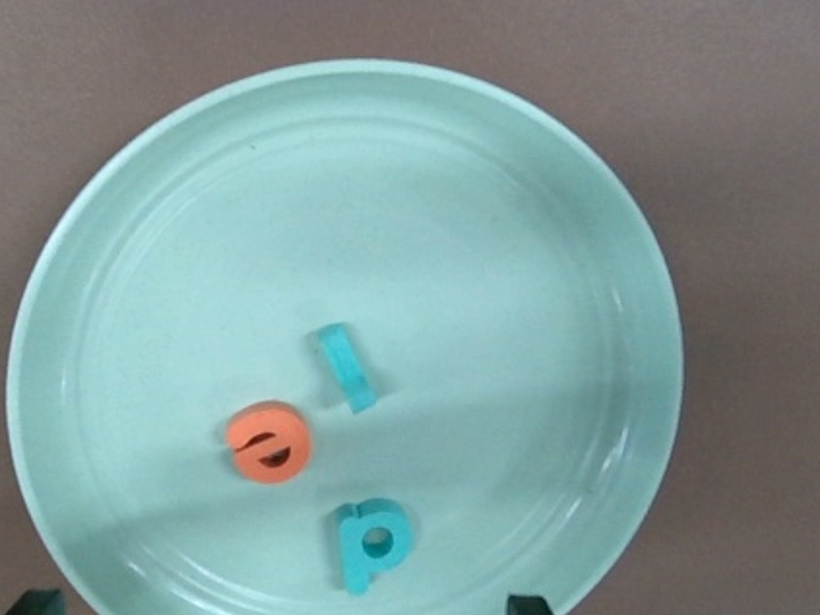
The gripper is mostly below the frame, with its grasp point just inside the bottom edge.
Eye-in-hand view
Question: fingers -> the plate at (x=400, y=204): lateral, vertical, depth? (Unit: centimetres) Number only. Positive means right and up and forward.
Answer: [2.9, 9.2, 7.2]

